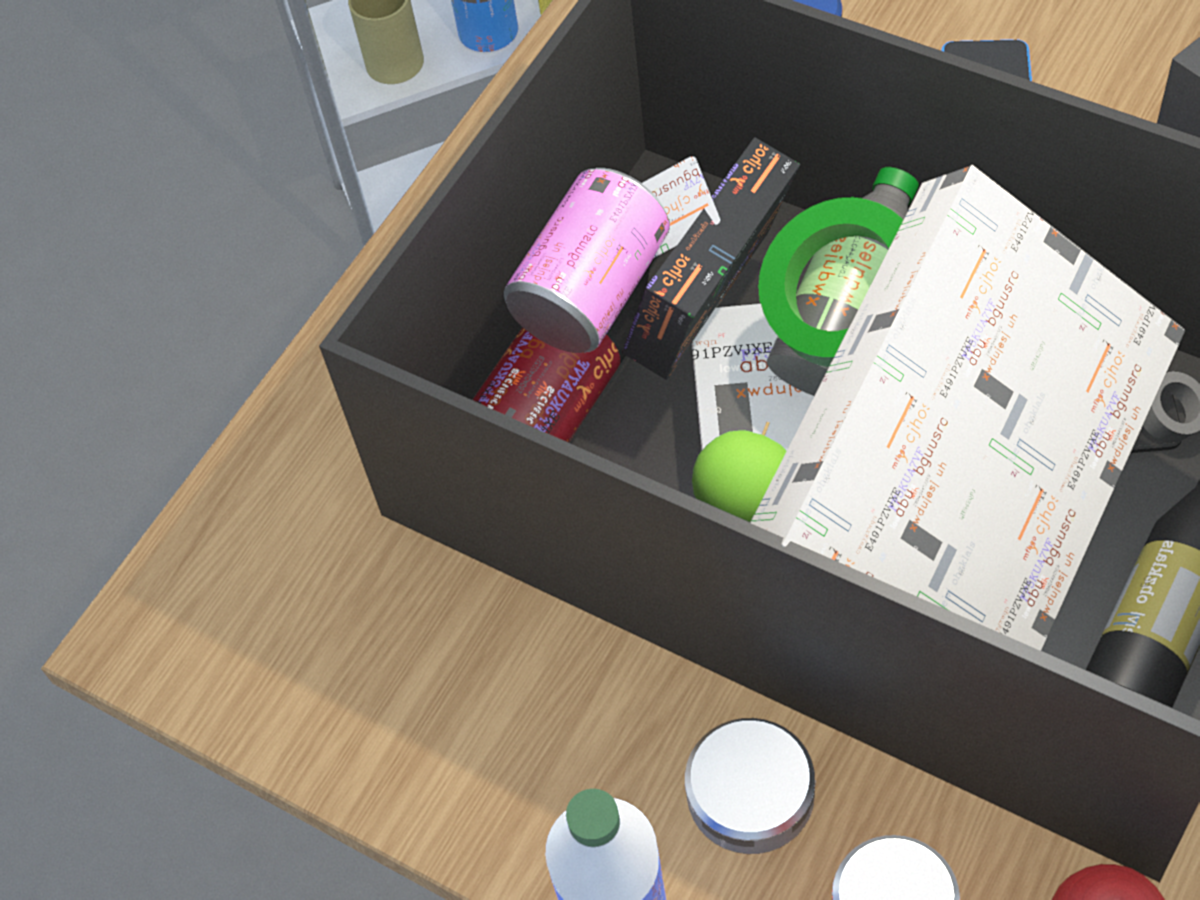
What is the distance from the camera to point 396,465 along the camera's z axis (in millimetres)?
1316

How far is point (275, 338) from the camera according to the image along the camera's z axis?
250.0 cm

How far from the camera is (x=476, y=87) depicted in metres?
2.70

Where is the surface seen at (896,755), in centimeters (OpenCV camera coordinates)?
(19.8, 20.4, 127.0)

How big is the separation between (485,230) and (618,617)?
0.29 meters

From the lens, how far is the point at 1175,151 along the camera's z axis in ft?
4.13

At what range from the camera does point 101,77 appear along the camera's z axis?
2.78 m

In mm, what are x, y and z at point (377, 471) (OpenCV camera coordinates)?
(-157, 15, 1343)

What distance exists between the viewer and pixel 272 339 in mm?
2500

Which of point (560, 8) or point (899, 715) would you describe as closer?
point (899, 715)

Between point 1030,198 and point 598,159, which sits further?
point 598,159

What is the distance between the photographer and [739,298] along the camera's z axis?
4.860 feet

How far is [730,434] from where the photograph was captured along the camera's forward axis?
1.27 metres

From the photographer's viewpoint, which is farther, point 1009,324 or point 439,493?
point 439,493

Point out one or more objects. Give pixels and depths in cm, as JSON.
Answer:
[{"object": "bottle", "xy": [603, 851], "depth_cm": 107.9}]

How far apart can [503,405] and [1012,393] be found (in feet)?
1.20

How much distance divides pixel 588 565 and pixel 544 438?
5.61 inches

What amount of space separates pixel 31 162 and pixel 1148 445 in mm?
1838
